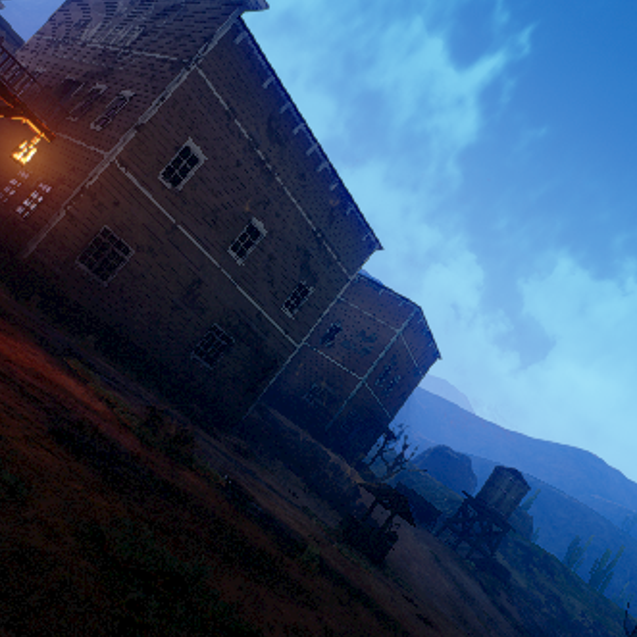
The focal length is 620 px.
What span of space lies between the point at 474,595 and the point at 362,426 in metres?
17.3

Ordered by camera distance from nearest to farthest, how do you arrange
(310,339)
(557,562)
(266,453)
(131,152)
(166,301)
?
(131,152), (166,301), (266,453), (310,339), (557,562)

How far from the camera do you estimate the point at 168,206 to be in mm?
20994

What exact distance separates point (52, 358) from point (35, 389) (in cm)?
390

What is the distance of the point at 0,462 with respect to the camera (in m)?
4.65

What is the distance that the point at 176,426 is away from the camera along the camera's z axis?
37.2ft

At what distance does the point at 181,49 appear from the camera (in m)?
20.7

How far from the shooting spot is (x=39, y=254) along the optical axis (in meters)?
18.7

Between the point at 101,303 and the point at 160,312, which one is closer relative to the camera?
the point at 101,303

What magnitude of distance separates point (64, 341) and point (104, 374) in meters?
1.46

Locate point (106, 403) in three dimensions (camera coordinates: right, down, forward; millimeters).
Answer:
(-4003, 1610, 11541)

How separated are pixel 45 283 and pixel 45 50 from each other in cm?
1357

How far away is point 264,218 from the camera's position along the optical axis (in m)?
23.9

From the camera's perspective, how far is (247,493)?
1304 centimetres

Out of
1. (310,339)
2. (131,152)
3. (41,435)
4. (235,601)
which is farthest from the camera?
(310,339)

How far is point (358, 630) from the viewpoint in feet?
27.5

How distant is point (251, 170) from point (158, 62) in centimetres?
459

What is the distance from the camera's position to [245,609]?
19.2 ft

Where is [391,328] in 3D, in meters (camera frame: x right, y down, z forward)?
(4.76, 0.70, 40.63)

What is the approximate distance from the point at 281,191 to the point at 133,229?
6.19 metres

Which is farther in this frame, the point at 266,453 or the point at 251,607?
the point at 266,453

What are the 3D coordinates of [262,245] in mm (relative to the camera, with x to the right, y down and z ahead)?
(-2224, -2826, 24319)

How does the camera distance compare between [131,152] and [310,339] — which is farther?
[310,339]
